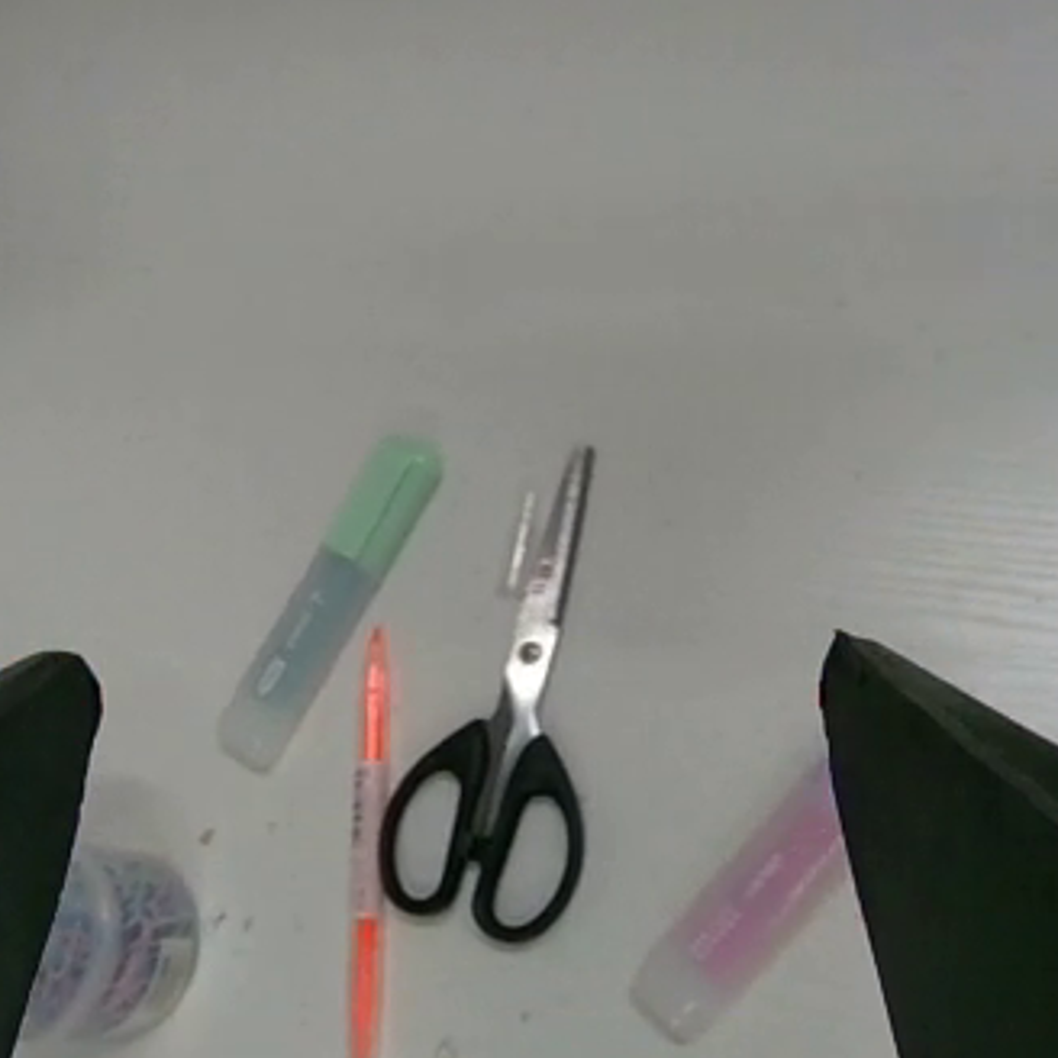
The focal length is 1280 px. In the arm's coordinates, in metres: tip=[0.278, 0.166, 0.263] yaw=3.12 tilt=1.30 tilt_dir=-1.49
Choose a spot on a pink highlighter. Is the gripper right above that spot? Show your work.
Pink highlighter: at (785, 872)
Where the gripper would land: (778, 893)
Error right in the picture ≈ 0.002 m
Error up in the picture ≈ 0.006 m
Picture right, in the arm's axes = (cos(yaw), sin(yaw)) = (cos(3.12), sin(3.12)) = (-1.000, 0.022)
Picture up, in the arm's axes = (-sin(yaw), cos(yaw)) = (-0.022, -1.000)
Move = error right × picture right + error up × picture up = 0.002 × (-1.000, 0.022) + 0.006 × (-0.022, -1.000) = (-0.002, -0.006) m
Goal = tip + move = (0.278, 0.166) + (-0.002, -0.006) = (0.276, 0.160) m
Distance to move = √((-0.002)² + (-0.006)²) = 0.006 m
Lined up (within 0.02 m)? 0.006 < 0.02, so yes
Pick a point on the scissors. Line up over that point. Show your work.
Scissors: at (504, 766)
Where the gripper would land: (778, 893)
Error right in the picture ≈ -0.081 m
Error up in the picture ≈ 0.042 m
Picture right, in the arm's axes = (cos(yaw), sin(yaw)) = (cos(3.12), sin(3.12)) = (-1.000, 0.022)
Picture up, in the arm's axes = (-sin(yaw), cos(yaw)) = (-0.022, -1.000)
Move = error right × picture right + error up × picture up = -0.081 × (-1.000, 0.022) + 0.042 × (-0.022, -1.000) = (0.080, -0.044) m
Goal = tip + move = (0.278, 0.166) + (0.080, -0.044) = (0.358, 0.122) m
Distance to move = √(0.080² + (-0.044)²) = 0.091 m
Lined up before moving (within 0.02 m)? 0.091 ≥ 0.02, so no
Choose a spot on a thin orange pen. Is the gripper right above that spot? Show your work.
Thin orange pen: at (369, 804)
Where the gripper would land: (778, 893)
Error right in the picture ≈ -0.126 m
Error up in the picture ≈ 0.034 m
Picture right, in the arm's axes = (cos(yaw), sin(yaw)) = (cos(3.12), sin(3.12)) = (-1.000, 0.022)
Picture up, in the arm's axes = (-sin(yaw), cos(yaw)) = (-0.022, -1.000)
Move = error right × picture right + error up × picture up = -0.126 × (-1.000, 0.022) + 0.034 × (-0.022, -1.000) = (0.125, -0.037) m
Goal = tip + move = (0.278, 0.166) + (0.125, -0.037) = (0.403, 0.129) m
Distance to move = √(0.125² + (-0.037)²) = 0.130 m
Lined up (within 0.02 m)? 0.130 ≥ 0.02, so no
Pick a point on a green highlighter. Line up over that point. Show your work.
Green highlighter: at (404, 469)
Where the gripper would land: (778, 893)
Error right in the picture ≈ -0.110 m
Error up in the picture ≈ 0.142 m
Picture right, in the arm's axes = (cos(yaw), sin(yaw)) = (cos(3.12), sin(3.12)) = (-1.000, 0.022)
Picture up, in the arm's axes = (-sin(yaw), cos(yaw)) = (-0.022, -1.000)
Move = error right × picture right + error up × picture up = -0.110 × (-1.000, 0.022) + 0.142 × (-0.022, -1.000) = (0.107, -0.144) m
Goal = tip + move = (0.278, 0.166) + (0.107, -0.144) = (0.385, 0.022) m
Distance to move = √(0.107² + (-0.144)²) = 0.179 m
Lined up before moving (within 0.02 m)? 0.179 ≥ 0.02, so no
